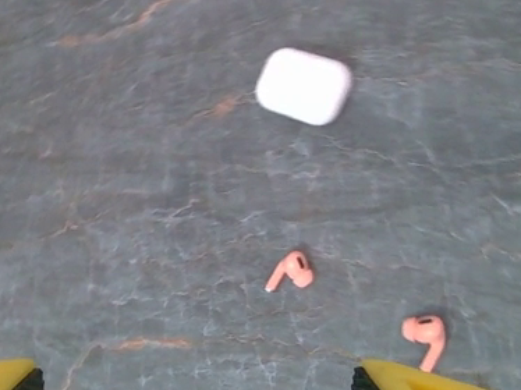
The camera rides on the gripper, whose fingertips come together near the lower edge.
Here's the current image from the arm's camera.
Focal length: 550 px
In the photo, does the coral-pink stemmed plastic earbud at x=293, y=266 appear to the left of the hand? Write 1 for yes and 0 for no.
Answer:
0
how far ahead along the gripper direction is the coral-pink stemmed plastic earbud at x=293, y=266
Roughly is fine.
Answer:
Roughly 21 centimetres ahead of the tips.
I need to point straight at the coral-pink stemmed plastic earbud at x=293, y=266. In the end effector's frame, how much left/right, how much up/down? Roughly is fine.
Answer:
Shift 6 centimetres right and 12 centimetres down.
